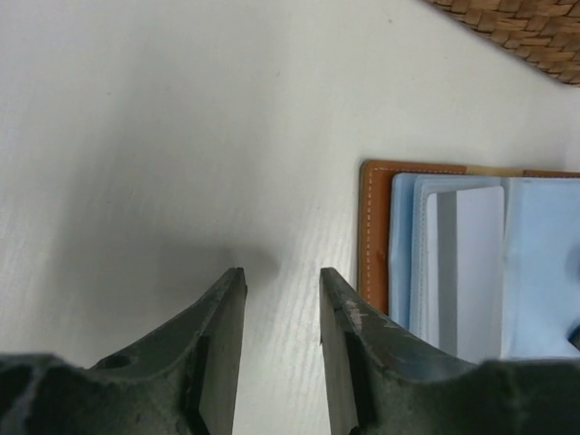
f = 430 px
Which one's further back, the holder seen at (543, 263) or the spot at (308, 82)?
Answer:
The holder seen at (543, 263).
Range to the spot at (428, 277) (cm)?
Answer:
Roughly 18.2 cm.
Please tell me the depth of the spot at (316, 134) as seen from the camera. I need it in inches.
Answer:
Roughly 6.4 in.
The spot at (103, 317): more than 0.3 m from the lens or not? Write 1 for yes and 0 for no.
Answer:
0
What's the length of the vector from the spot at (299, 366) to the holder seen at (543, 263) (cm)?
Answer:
Roughly 13.5 cm.
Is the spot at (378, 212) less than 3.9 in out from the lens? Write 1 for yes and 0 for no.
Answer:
0
